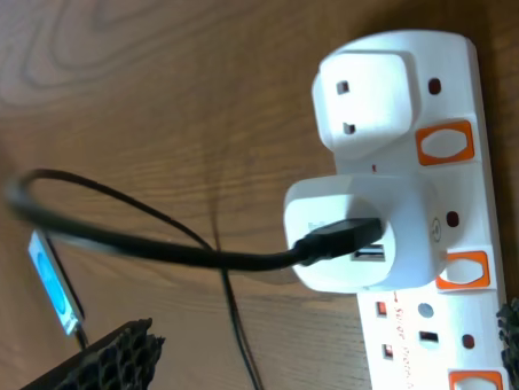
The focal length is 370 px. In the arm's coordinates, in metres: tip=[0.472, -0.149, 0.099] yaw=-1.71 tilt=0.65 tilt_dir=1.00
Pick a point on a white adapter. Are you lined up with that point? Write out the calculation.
White adapter: at (398, 264)
Spot straight below the gripper: (395, 279)
Gap right in the picture ≈ 0.000 m
Gap up in the picture ≈ 0.006 m
Picture right, in the arm's axes = (cos(yaw), sin(yaw)) = (cos(-1.71), sin(-1.71)) = (-0.139, -0.990)
Picture up, in the arm's axes = (-sin(yaw), cos(yaw)) = (0.990, -0.139)
Move = gap right · picture right + gap up · picture up = 0.000 · (-0.139, -0.990) + 0.006 · (0.990, -0.139) = (0.006, -0.001) m
Goal = tip + move = (0.472, -0.149) + (0.006, -0.001) = (0.478, -0.150) m
Length of the move = √(0.006² + (-0.001)²) = 0.006 m
Lined up (within 0.02 m)? 0.006 < 0.02, so yes
